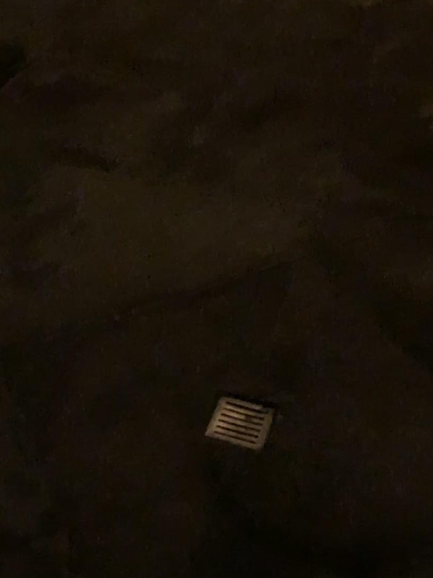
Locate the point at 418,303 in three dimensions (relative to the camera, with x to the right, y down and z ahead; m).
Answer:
(0.57, 0.04, 2.42)

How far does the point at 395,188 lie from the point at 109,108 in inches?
47.8

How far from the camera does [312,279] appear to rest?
2506 mm

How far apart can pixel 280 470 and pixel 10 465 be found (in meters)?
0.62

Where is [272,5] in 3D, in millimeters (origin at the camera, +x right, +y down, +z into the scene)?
(292, -1466, 4279)

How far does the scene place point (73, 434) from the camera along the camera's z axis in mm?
2024

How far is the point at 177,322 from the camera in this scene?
7.71ft

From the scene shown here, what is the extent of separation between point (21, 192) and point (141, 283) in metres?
0.68

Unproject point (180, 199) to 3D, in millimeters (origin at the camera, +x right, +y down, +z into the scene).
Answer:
(-120, -302, 2841)

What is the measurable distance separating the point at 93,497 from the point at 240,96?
2056 millimetres

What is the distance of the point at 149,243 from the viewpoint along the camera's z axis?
8.67 feet

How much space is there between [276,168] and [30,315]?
3.64ft

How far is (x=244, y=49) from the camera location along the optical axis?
3846 millimetres

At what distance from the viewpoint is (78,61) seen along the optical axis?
3763mm

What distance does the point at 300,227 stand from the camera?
107 inches

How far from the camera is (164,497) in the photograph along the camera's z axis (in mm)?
1886

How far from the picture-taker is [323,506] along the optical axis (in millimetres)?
1878
